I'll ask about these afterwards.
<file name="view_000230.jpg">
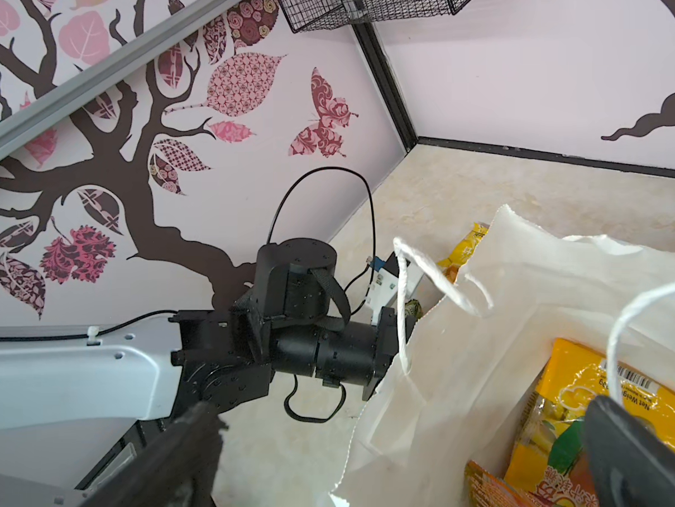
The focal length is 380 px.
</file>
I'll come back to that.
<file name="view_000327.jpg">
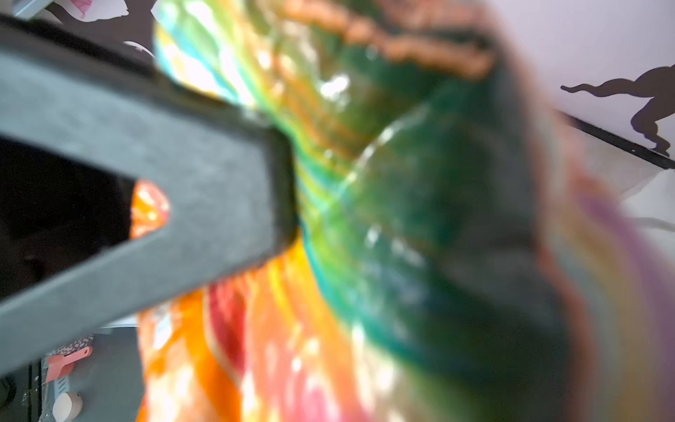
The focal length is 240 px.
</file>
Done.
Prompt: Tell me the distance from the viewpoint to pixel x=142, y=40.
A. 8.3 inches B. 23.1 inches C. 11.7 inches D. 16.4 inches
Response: D.

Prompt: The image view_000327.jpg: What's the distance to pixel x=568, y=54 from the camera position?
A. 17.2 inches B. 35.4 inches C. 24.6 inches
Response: A.

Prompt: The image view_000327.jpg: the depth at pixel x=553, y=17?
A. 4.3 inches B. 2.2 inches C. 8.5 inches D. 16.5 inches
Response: D.

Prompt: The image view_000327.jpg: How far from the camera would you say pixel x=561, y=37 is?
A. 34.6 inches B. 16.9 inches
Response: B.

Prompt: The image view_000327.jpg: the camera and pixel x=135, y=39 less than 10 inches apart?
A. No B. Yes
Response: A.

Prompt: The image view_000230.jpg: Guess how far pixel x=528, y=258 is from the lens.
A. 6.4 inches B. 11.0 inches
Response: B.

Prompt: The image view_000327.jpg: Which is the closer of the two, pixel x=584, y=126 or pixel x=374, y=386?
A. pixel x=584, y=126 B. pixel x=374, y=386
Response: B.

